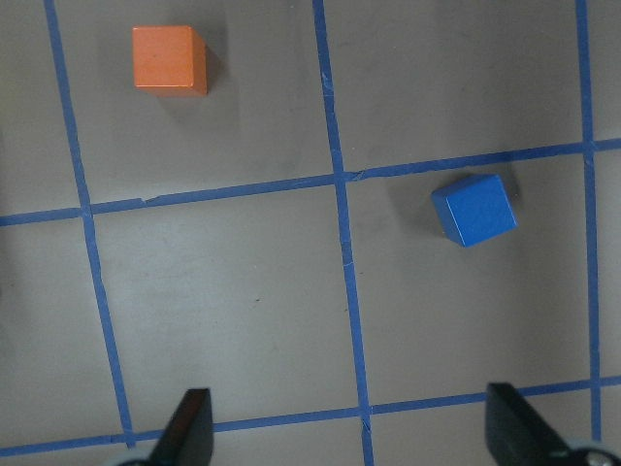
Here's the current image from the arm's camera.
- breadth of the blue block at 473,208: 59 millimeters
- the blue block at 473,208 z distance from camera: 384 millimeters
